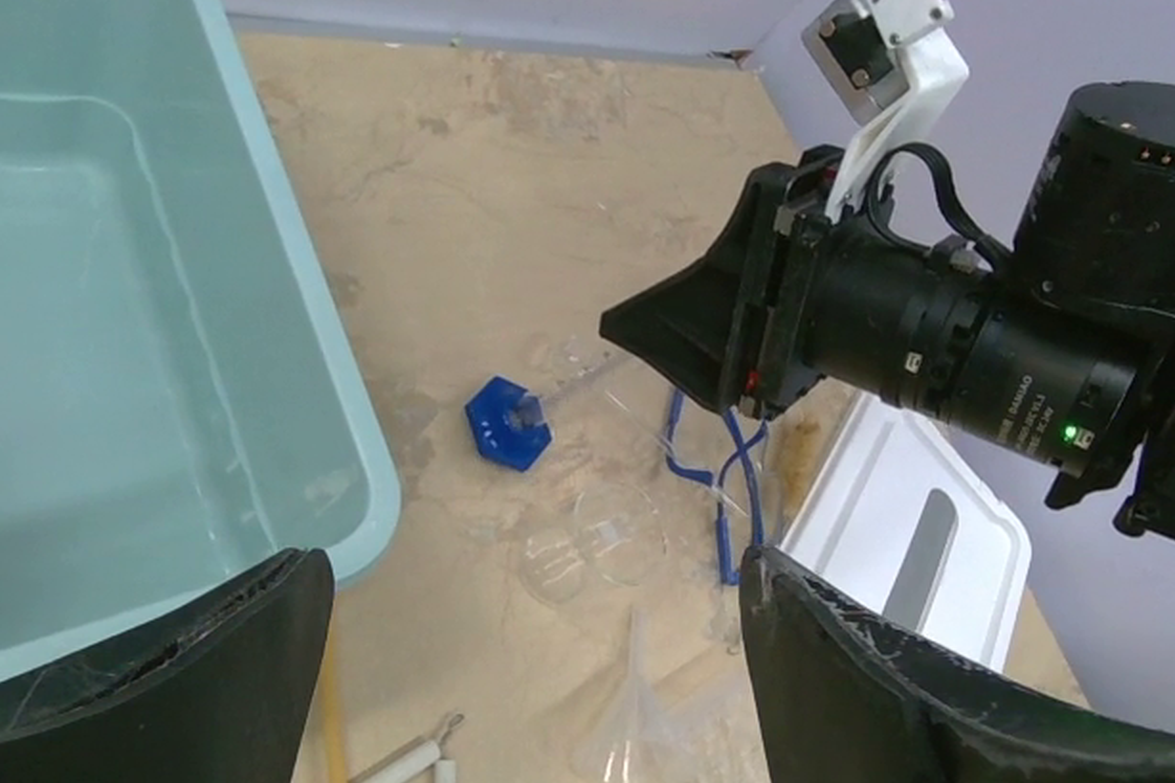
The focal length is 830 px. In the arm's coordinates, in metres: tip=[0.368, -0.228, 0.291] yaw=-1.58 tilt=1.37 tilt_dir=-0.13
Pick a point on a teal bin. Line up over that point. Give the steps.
Teal bin: at (297, 372)
Where the gripper would land: (235, 751)
Gap right in the picture ≈ -0.023 m, after correcting for the viewing angle (in raw pixels, the point is right of the landing spot)
Gap up in the picture ≈ 0.120 m
Picture right, in the arm's axes = (cos(yaw), sin(yaw)) = (cos(-1.58), sin(-1.58)) = (-0.009, -1.000)
Picture up, in the arm's axes = (-sin(yaw), cos(yaw)) = (1.000, -0.009)
Move = gap right * picture right + gap up * picture up = -0.023 * (-0.009, -1.000) + 0.120 * (1.000, -0.009) = (0.120, 0.022) m
New position = tip + move = (0.368, -0.228) + (0.120, 0.022) = (0.488, -0.206) m
Distance to move = sqrt(0.120^2 + 0.022^2) = 0.122 m
Lined up to begin with (within 0.02 m)? 0.122 >= 0.02, so no
